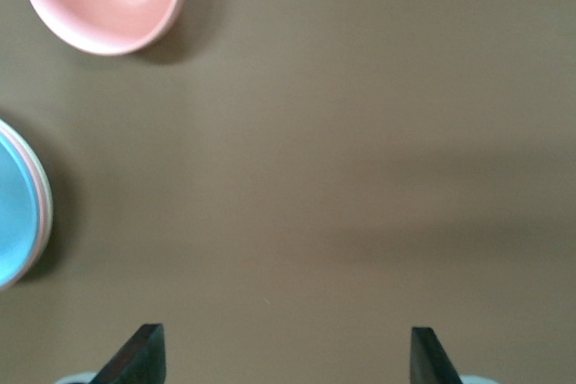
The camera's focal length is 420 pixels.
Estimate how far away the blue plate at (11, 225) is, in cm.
42.8
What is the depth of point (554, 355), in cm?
44.9
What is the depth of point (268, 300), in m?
0.456
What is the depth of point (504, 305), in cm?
43.9
